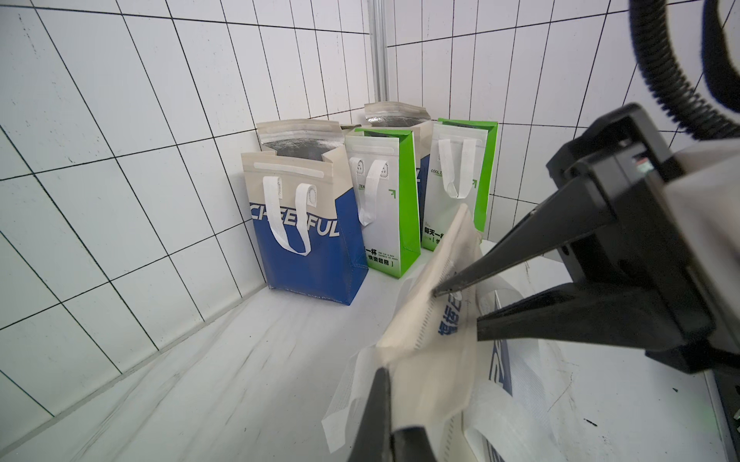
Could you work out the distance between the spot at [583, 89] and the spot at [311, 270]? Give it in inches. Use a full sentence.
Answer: A straight line from the spot at [583, 89] to the spot at [311, 270] would be 23.1 inches long.
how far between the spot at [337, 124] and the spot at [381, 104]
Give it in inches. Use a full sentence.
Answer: The 3D distance between the spot at [337, 124] and the spot at [381, 104] comes to 10.8 inches.
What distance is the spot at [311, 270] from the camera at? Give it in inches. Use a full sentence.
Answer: The range from the camera to the spot at [311, 270] is 18.8 inches.
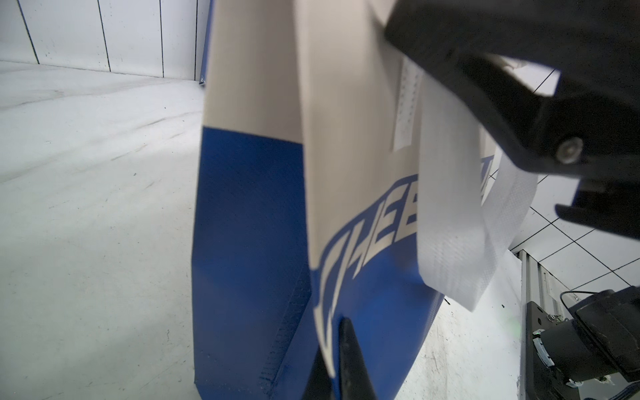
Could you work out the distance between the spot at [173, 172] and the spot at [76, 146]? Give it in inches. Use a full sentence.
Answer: A straight line from the spot at [173, 172] to the spot at [76, 146] would be 3.6 inches long.
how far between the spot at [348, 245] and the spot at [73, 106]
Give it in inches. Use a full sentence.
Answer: The 3D distance between the spot at [348, 245] and the spot at [73, 106] comes to 15.6 inches.
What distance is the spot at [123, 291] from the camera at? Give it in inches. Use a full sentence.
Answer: The range from the camera to the spot at [123, 291] is 7.1 inches.
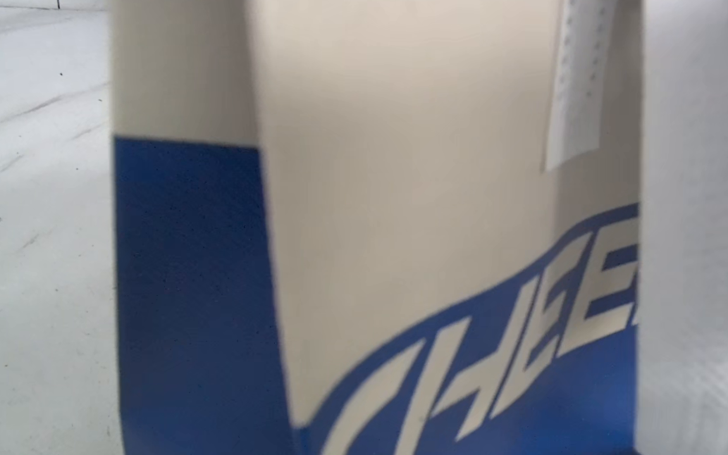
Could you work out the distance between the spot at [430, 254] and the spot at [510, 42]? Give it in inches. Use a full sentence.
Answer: A straight line from the spot at [430, 254] to the spot at [510, 42] would be 1.1 inches long.
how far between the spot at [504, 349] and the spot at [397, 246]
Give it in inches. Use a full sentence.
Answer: The 3D distance between the spot at [504, 349] and the spot at [397, 246] comes to 1.6 inches.
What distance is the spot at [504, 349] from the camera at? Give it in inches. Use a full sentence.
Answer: The range from the camera to the spot at [504, 349] is 3.5 inches.
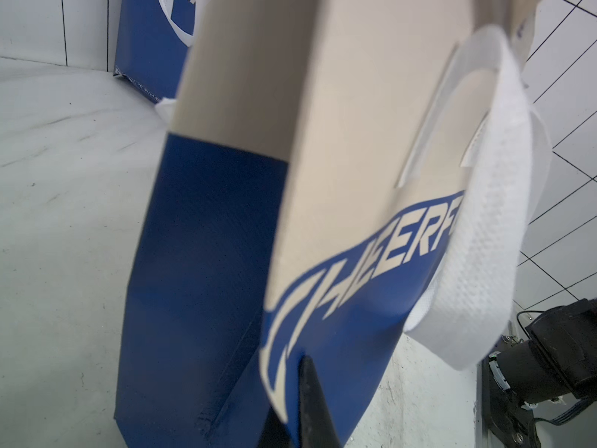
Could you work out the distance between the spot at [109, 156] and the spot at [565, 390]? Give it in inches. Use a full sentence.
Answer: A straight line from the spot at [109, 156] to the spot at [565, 390] would be 24.1 inches long.
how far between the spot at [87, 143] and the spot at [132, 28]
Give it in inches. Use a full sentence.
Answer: The 3D distance between the spot at [87, 143] and the spot at [132, 28] comes to 7.1 inches.
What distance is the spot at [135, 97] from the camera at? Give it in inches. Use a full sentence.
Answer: The range from the camera to the spot at [135, 97] is 15.4 inches.
